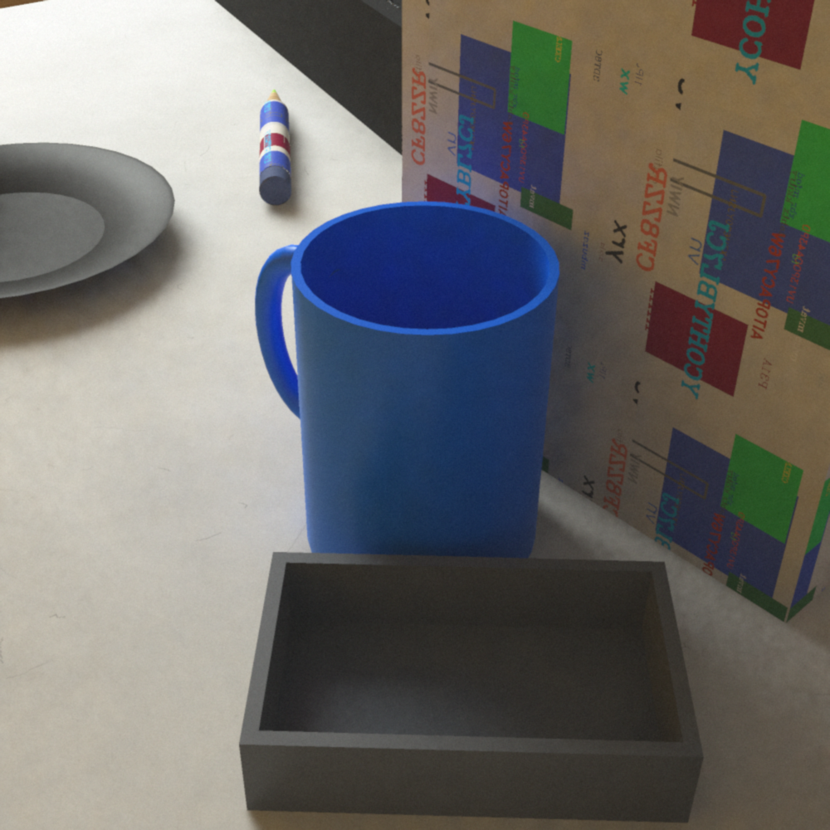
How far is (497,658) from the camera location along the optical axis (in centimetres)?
38.9

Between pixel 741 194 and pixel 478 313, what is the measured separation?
0.112m

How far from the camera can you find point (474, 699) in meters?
0.375

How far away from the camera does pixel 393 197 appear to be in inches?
25.91

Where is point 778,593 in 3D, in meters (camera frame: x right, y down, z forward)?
(0.121, 0.059, 0.402)

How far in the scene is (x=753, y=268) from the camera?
35.6 centimetres

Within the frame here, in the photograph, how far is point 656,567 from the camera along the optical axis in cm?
38.5

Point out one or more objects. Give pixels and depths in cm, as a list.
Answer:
- marker [275, 152]: 66.3 cm

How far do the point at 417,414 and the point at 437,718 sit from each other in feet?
0.307

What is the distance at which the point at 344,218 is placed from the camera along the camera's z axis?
1.317ft

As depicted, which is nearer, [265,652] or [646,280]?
[265,652]

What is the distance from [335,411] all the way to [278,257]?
0.241 feet

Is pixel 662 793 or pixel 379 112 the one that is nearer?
pixel 662 793

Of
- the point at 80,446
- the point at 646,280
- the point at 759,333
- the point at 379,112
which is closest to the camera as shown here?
the point at 759,333

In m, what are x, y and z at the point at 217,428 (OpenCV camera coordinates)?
(-0.080, 0.006, 0.490)

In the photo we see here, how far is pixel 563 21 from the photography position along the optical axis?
37.1 centimetres

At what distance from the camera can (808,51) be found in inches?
12.38

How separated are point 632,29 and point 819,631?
0.672ft
